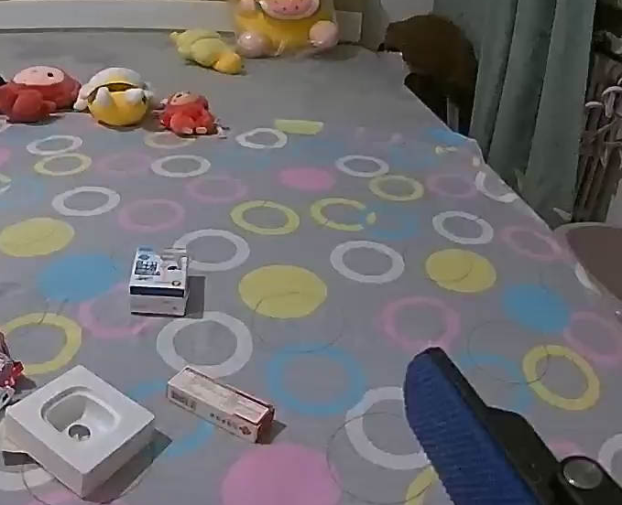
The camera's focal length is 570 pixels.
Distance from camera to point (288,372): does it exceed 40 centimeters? Yes
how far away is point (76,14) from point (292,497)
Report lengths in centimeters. 202.1 centimeters
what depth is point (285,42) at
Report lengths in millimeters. The camera is 1752 millimeters from point (285,42).
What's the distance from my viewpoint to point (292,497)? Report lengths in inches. It's about 17.5 inches away.
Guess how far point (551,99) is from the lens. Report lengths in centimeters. It's about 123.5 centimeters away.
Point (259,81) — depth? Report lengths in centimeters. 153.3 centimeters.
